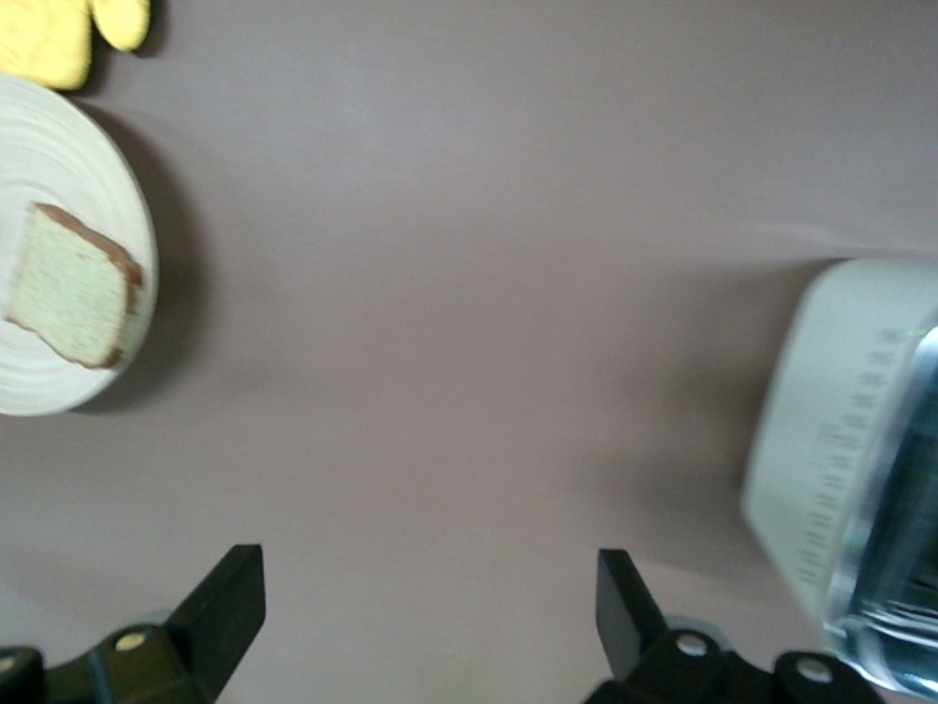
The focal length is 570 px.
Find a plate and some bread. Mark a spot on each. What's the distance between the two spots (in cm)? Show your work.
Plate: pixel (60, 160), depth: about 50.8 cm
Bread: pixel (76, 279), depth: about 51.0 cm
Gap across the image: about 10.8 cm
Depth gap = 51.0 - 50.8 = 0.2 cm
Distance = sqrt(gap across the image^2 + depth gap^2) = sqrt(10.8^2 + 0.2^2) = 10.8 cm
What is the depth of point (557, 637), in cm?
55.5
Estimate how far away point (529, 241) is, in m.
0.478
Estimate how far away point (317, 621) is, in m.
0.593
